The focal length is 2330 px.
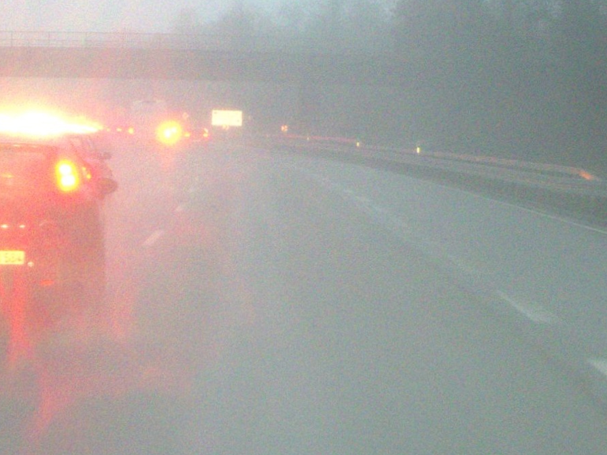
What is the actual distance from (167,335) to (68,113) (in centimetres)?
173

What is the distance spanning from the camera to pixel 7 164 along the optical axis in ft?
53.9

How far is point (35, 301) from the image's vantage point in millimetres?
16345

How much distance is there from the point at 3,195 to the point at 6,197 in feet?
0.24

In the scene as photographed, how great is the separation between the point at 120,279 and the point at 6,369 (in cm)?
101

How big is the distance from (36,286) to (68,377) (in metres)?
0.68

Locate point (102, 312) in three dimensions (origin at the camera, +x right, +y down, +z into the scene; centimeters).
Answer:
(-141, 59, 1644)

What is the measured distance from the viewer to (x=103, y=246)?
1646cm

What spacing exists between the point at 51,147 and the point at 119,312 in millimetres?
1251

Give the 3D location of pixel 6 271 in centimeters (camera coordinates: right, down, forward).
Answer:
(-208, 31, 1635)

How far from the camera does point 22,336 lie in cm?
1630

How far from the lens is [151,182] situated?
1637 cm

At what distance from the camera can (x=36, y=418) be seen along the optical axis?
53.6 ft

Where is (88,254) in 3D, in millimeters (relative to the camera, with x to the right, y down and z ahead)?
(-1515, 187, 16418)

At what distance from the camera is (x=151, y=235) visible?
645 inches

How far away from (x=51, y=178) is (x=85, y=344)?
1192 mm

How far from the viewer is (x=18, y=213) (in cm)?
1635

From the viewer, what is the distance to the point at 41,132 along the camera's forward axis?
16374 mm
